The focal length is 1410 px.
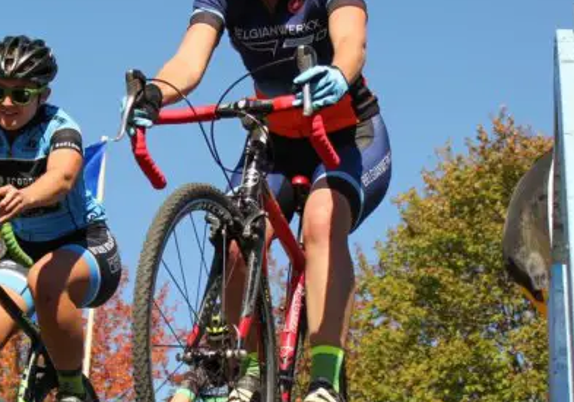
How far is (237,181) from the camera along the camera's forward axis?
5285 millimetres

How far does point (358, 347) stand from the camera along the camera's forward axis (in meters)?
33.0

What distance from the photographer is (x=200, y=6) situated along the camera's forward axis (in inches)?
218

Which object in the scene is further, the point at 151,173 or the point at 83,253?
the point at 83,253

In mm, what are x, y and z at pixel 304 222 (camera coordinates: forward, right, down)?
(5374, 66, 83)

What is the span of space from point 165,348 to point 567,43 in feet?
5.06

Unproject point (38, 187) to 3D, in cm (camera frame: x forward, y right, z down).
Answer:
(579, -102, -5)

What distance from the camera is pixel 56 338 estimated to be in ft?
20.7

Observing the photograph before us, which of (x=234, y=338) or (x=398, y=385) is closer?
(x=234, y=338)

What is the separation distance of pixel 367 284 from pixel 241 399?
1194 inches

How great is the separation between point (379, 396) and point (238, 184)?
89.0 feet

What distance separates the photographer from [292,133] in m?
5.58

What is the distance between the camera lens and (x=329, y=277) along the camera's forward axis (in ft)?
17.4

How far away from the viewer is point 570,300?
2880 millimetres

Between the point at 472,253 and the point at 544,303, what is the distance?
26406mm

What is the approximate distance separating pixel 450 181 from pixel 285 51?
29378mm

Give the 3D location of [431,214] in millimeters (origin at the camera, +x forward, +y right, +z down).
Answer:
(34540, 3495, 320)

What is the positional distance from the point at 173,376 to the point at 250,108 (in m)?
0.99

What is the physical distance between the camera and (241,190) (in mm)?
4887

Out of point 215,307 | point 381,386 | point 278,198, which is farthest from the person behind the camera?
point 381,386

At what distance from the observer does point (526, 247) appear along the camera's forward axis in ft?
22.5

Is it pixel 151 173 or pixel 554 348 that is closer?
pixel 554 348

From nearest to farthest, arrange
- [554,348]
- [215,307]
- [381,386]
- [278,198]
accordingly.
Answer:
[554,348] < [215,307] < [278,198] < [381,386]
